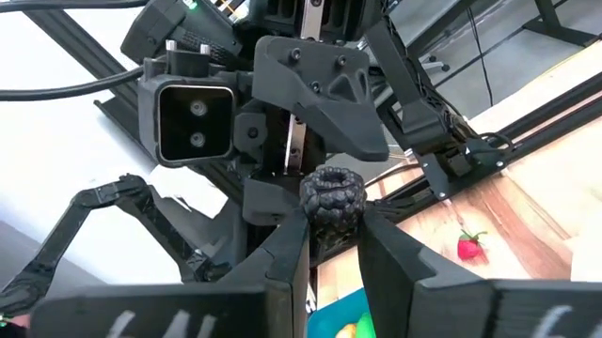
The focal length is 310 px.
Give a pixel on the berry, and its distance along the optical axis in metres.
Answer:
[331,192], 0.101 metres

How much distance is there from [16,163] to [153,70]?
3.226 m

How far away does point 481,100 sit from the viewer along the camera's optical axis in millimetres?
2159

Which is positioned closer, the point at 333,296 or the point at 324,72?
the point at 324,72

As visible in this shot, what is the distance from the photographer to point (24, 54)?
7.850ft

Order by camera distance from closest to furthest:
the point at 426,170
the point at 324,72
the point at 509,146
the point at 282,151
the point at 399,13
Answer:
the point at 324,72 < the point at 282,151 < the point at 509,146 < the point at 426,170 < the point at 399,13

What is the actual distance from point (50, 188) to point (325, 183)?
326.8cm

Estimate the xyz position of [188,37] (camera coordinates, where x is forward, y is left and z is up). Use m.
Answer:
(0.206, 0.081, 0.090)

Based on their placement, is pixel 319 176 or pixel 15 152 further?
pixel 15 152

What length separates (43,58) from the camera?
7.989 ft

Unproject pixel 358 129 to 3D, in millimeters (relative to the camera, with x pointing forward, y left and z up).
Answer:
(116, -20, 15)

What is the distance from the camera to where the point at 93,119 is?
274.3 centimetres

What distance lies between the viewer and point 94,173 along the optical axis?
2.659 meters

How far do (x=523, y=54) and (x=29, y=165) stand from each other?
155.71 inches

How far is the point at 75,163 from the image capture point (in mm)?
2603

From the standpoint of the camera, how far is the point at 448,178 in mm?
568

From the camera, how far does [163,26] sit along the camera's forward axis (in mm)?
201

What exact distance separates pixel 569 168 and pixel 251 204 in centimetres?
51.3

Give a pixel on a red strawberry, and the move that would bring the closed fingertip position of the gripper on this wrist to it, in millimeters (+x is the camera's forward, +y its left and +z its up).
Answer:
(467, 246), offset (343, -230, -98)
